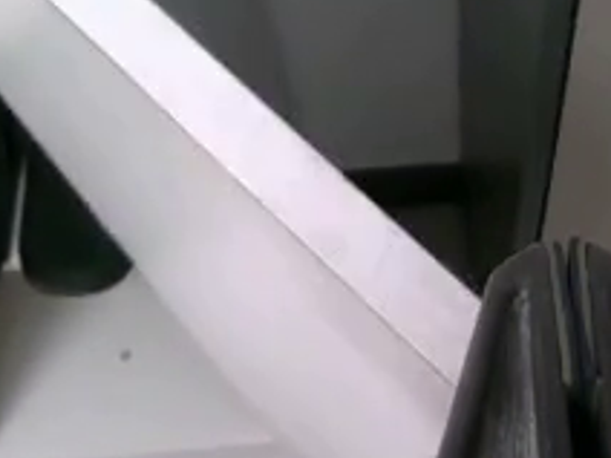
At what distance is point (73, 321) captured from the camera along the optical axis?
90.5cm

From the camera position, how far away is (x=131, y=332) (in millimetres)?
893

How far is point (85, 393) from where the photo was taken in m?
0.88

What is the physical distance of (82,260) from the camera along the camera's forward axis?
65.1 cm
